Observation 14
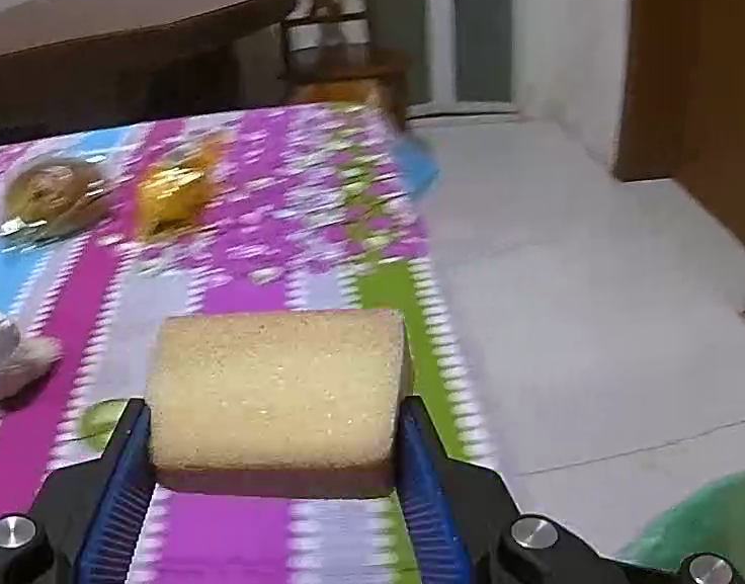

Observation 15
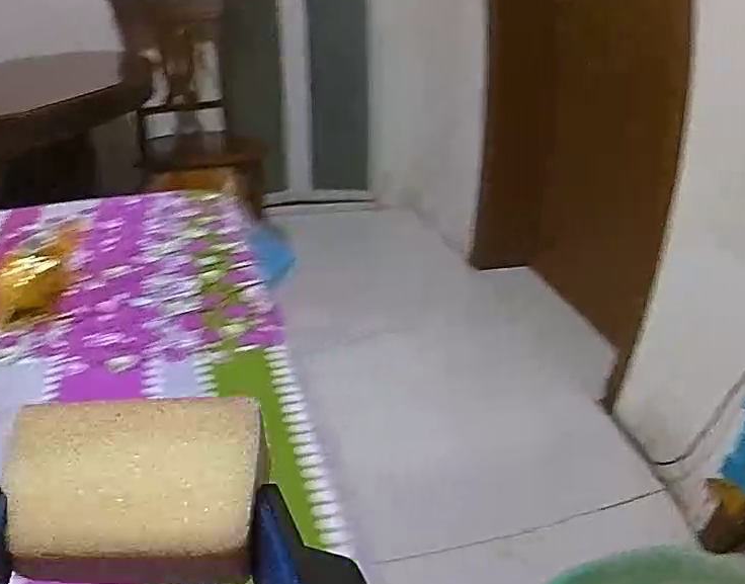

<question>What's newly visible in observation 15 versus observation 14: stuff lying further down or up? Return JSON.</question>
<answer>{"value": "up"}</answer>
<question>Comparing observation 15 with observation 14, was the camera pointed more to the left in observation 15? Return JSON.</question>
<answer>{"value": "no"}</answer>
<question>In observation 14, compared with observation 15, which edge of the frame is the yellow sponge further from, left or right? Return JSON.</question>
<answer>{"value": "left"}</answer>
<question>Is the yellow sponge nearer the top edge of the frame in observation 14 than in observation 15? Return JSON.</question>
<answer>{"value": "yes"}</answer>
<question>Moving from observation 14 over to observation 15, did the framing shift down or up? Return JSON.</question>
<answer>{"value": "up"}</answer>
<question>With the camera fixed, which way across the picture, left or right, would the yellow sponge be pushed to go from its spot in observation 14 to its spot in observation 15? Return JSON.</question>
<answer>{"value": "left"}</answer>
